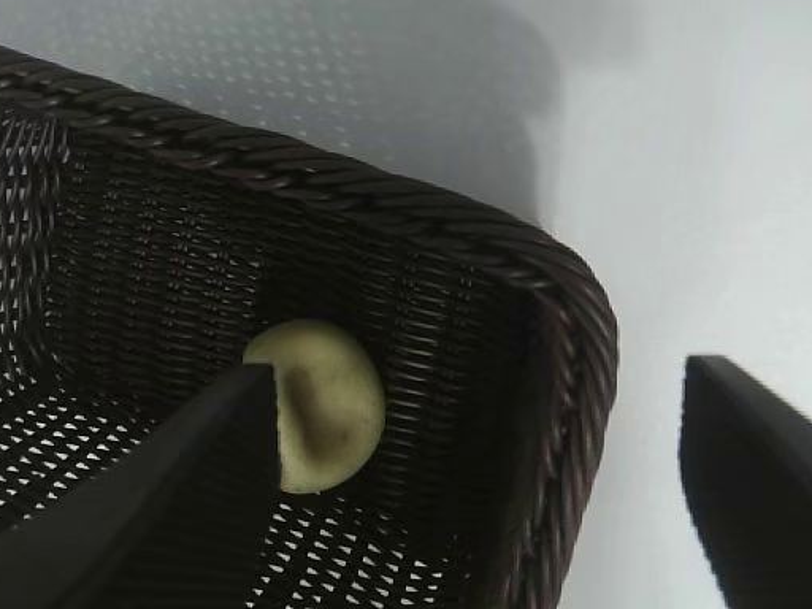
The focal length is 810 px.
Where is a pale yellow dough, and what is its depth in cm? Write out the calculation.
Pixel: (329, 390)
Opposite edges: (297, 321), (345, 479)
Apparent size = √((345 - 297)² + (479 - 321)²) = 165 px
Real size ≈ 6.3 cm
Distance = focal length × real size / apparent size = 810 × 6.3 / 165 = 30.9 cm
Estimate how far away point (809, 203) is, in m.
0.297
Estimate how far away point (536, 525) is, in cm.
22.2
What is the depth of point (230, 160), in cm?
23.5
